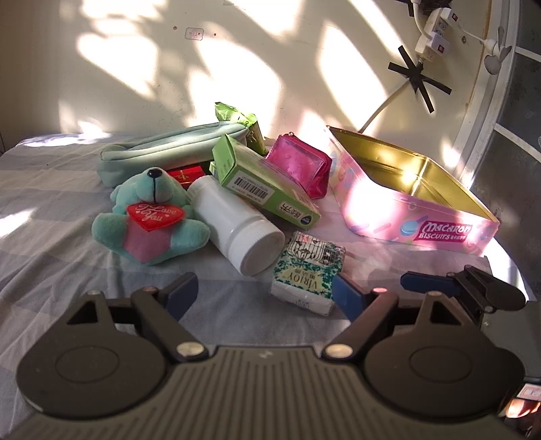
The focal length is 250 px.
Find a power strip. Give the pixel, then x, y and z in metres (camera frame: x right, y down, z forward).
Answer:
(433, 37), at (0.363, -0.388, 0.344)

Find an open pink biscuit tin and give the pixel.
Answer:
(423, 216)

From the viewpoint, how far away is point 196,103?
458 millimetres

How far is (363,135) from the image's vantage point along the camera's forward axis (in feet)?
1.745

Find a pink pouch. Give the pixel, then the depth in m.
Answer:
(301,165), 0.345 m

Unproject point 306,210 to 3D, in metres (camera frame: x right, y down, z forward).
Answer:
(0.047, -0.008, 0.278)

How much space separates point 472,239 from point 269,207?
0.346m

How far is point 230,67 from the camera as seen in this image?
0.423m

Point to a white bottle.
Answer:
(237, 223)

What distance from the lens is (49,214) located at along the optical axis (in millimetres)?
224

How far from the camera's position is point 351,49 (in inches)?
16.63

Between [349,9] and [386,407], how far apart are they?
1.930 ft

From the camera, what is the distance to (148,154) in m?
0.280

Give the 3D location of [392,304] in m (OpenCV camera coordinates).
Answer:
(0.048, 0.033, 0.083)

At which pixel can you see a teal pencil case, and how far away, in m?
[168, 149], 0.292 m

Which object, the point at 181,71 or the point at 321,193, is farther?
the point at 181,71

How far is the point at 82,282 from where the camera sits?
173mm

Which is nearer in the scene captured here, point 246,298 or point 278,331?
point 278,331

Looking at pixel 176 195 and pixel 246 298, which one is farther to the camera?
pixel 176 195

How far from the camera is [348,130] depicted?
20.92 inches

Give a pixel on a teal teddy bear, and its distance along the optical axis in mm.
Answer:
(151,216), 188 mm

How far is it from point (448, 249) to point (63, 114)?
80.1 centimetres

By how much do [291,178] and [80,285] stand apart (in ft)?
0.894
